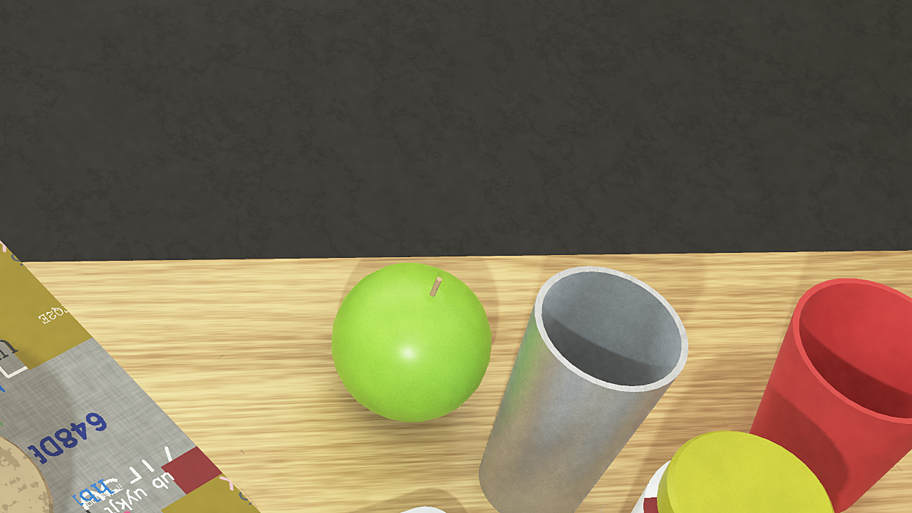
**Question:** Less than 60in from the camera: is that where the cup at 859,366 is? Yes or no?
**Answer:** Yes.

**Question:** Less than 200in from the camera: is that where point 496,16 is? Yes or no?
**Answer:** Yes.

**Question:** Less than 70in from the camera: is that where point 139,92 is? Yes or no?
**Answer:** No.

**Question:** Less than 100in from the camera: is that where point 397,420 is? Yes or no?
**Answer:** Yes.

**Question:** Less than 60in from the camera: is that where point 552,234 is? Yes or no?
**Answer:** No.

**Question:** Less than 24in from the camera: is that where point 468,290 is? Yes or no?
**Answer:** No.

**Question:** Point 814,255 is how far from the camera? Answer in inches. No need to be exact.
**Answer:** Around 47in.

